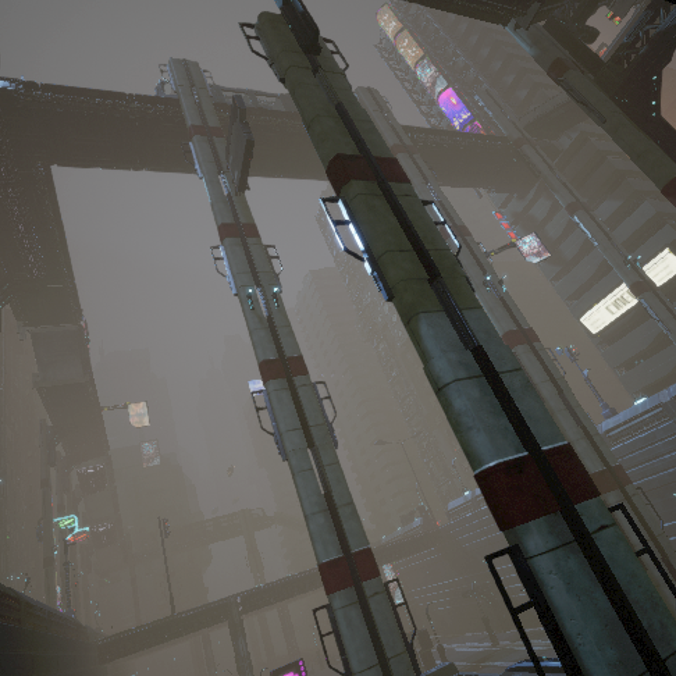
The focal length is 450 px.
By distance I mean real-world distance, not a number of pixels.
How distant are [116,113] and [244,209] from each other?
1339cm

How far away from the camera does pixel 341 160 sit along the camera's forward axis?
1239cm

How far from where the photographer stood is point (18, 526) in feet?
202

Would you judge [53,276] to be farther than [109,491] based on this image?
No

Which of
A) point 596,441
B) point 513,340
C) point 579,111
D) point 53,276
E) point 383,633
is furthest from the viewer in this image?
point 579,111

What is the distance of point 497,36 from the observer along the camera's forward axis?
57771mm

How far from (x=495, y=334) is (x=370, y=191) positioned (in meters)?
4.95

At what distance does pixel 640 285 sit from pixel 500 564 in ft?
101

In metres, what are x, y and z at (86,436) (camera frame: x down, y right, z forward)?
(13.81, -35.10, 59.57)

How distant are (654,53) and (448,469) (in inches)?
2410

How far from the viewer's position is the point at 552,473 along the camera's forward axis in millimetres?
8359

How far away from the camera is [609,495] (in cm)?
2261

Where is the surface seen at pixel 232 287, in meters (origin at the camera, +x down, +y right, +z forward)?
(-2.52, -5.42, 22.76)

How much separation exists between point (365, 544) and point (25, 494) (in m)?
71.8

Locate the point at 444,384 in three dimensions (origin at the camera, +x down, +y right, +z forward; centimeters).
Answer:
(99, 216, 921)

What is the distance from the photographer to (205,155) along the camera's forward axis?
1092 inches

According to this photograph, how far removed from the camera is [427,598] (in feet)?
193

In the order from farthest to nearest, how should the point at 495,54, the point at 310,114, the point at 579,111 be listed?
the point at 495,54 > the point at 579,111 > the point at 310,114

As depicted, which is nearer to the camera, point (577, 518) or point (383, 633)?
point (577, 518)

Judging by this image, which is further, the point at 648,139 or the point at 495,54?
the point at 495,54

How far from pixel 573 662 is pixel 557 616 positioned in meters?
0.64

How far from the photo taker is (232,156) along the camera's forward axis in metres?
25.9

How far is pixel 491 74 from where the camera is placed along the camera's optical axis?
5795 cm
